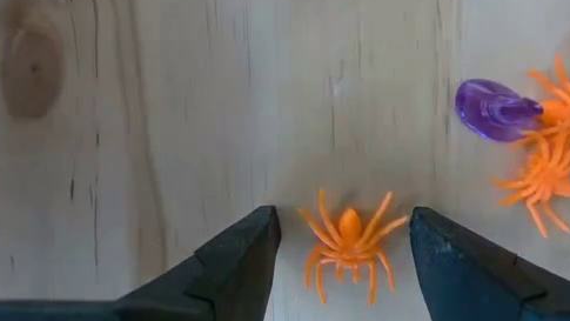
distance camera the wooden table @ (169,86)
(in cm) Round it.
10
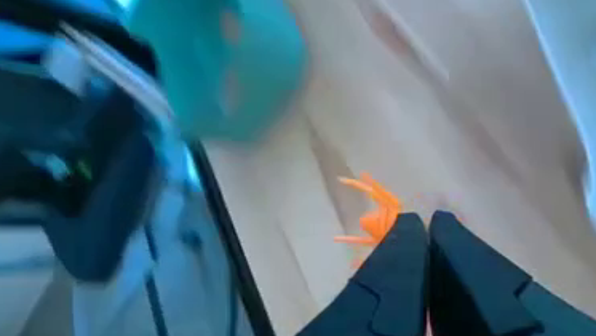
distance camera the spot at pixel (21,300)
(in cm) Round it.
337
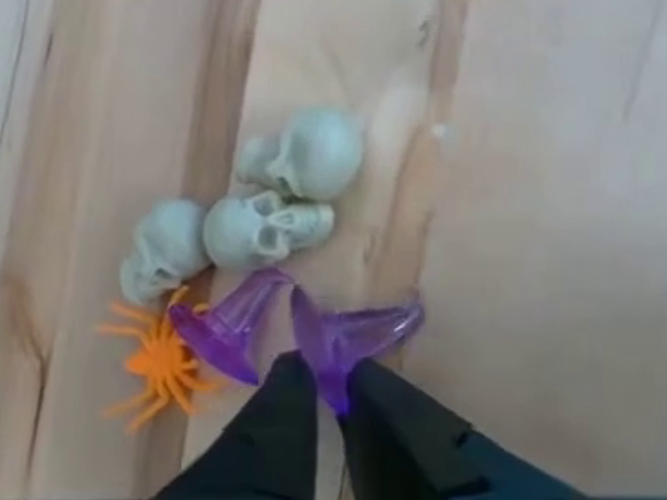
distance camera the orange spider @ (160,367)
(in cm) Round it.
11
